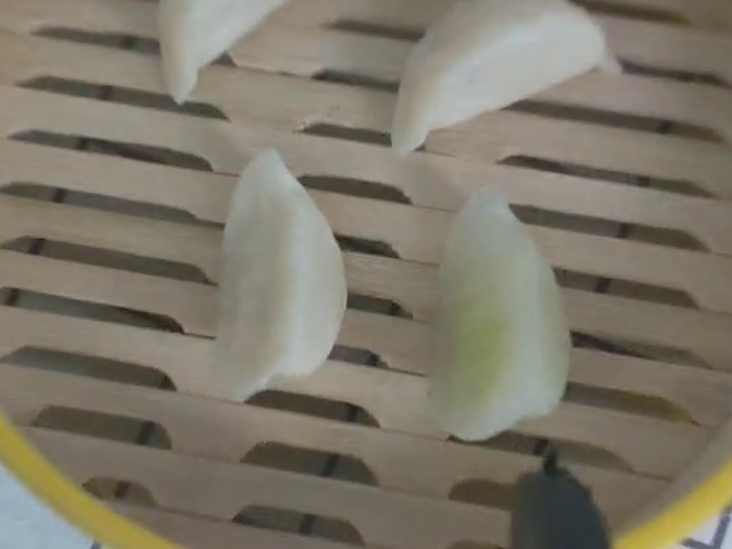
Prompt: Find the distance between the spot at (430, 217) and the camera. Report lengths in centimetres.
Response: 30.5 centimetres

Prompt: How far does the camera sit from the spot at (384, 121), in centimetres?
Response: 31.0 centimetres

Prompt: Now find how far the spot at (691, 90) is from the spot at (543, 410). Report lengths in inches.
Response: 3.5 inches

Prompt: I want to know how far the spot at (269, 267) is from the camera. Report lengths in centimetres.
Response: 27.8 centimetres

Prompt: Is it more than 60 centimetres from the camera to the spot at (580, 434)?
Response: No

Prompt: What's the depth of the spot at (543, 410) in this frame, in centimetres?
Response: 28.3 centimetres

